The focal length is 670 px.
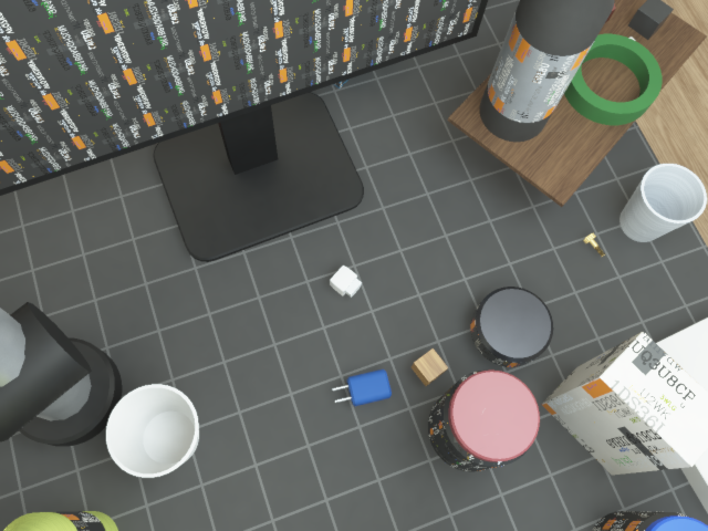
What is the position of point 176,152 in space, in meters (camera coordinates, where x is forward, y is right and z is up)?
(0.807, -0.213, 0.136)

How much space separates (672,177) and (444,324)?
0.307m

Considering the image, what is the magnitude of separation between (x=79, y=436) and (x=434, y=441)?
1.171 feet

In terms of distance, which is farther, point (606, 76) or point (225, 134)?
point (606, 76)

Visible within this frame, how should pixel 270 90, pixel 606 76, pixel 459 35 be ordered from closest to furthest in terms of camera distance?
pixel 270 90
pixel 459 35
pixel 606 76

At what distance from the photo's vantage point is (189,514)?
68.2 cm

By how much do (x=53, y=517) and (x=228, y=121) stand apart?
39.9cm

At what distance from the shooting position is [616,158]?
0.841 meters

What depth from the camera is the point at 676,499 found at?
2.317ft

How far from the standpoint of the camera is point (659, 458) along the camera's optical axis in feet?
1.945

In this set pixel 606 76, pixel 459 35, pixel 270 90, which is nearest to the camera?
pixel 270 90

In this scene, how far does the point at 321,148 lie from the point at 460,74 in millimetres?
214

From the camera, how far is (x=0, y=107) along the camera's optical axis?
53.2 cm

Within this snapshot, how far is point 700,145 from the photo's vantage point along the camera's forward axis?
1.633 m

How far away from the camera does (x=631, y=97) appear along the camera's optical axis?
0.764m

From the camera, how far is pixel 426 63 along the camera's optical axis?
0.876 metres

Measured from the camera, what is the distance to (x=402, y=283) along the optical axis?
0.774 metres

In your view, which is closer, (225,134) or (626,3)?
(225,134)

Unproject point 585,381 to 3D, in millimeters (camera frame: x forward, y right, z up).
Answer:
(619, 213, -106)

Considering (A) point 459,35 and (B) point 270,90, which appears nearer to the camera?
(B) point 270,90

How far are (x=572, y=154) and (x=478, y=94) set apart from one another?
12.3cm

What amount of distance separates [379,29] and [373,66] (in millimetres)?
58

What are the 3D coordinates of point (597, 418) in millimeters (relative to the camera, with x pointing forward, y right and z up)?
(640, 232, -146)
